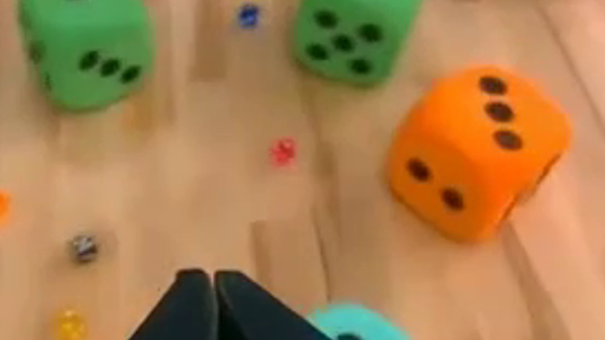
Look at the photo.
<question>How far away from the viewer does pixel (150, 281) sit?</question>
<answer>The depth is 17.9 inches.</answer>
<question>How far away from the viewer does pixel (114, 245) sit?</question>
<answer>The depth is 18.4 inches.</answer>
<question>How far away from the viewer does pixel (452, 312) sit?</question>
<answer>The depth is 18.7 inches.</answer>
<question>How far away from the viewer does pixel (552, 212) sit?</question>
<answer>The depth is 21.0 inches.</answer>
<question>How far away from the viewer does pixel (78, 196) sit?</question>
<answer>The depth is 19.0 inches.</answer>
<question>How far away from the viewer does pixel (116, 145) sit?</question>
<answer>The depth is 20.3 inches.</answer>
